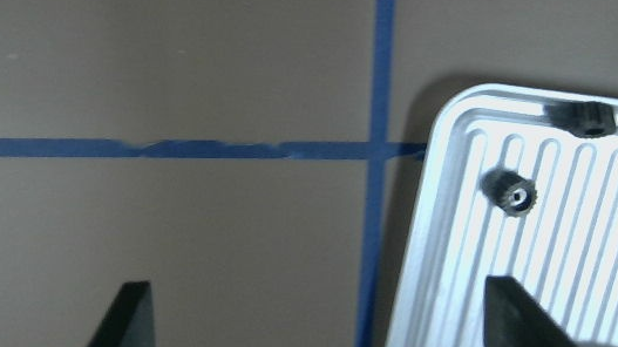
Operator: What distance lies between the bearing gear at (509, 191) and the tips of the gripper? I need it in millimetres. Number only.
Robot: 164
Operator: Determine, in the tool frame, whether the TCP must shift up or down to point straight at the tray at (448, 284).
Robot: down
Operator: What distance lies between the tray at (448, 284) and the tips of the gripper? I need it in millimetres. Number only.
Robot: 172
